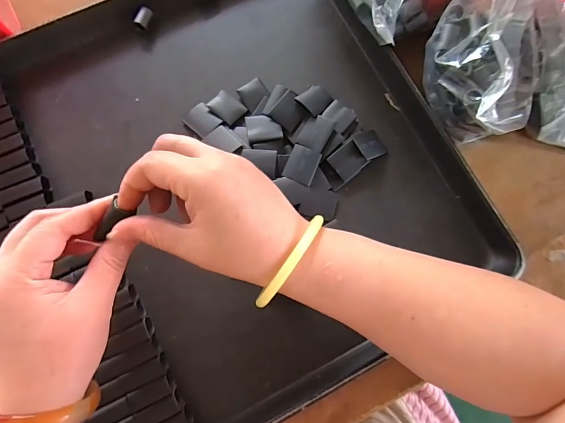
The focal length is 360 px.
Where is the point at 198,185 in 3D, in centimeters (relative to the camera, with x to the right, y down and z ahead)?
(-4.6, -1.5, 20.2)

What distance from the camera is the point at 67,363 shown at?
0.22 metres

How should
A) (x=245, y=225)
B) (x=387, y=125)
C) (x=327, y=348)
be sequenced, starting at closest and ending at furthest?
(x=245, y=225)
(x=327, y=348)
(x=387, y=125)

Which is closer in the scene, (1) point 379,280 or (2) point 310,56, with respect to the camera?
(1) point 379,280

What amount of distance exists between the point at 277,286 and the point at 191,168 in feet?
0.28

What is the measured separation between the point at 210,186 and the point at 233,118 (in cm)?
15.0

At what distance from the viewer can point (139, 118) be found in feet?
1.13

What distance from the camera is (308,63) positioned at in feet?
1.16

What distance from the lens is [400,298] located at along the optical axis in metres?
0.22

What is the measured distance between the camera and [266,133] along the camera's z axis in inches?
12.67

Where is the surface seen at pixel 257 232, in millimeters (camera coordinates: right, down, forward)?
(-14, 12, 207)

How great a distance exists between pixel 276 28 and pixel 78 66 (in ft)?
0.63

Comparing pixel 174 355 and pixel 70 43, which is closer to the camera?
pixel 174 355

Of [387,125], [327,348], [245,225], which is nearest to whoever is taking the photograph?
[245,225]

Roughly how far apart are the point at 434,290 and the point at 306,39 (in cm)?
27.0

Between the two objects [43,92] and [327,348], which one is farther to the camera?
[43,92]

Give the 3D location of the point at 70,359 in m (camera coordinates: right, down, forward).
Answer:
(-0.122, 0.086, 0.218)

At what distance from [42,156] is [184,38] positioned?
17.1 centimetres

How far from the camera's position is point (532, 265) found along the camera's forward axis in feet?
1.03

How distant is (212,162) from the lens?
21.1 centimetres

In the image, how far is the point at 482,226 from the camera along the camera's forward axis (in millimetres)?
300

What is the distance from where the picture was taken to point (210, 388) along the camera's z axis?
0.948ft

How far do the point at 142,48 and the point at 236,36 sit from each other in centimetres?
9.2
